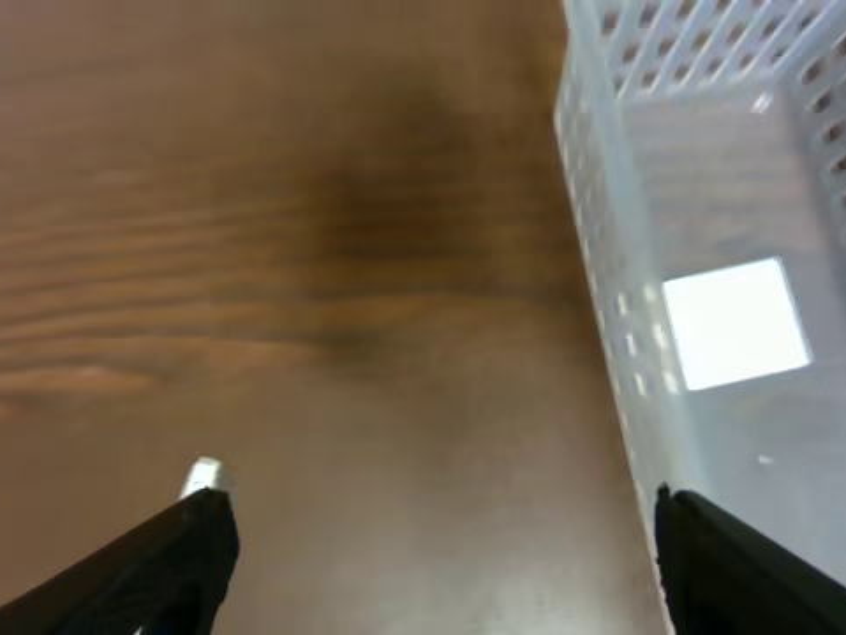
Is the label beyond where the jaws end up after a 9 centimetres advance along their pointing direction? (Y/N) Y
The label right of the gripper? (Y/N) Y
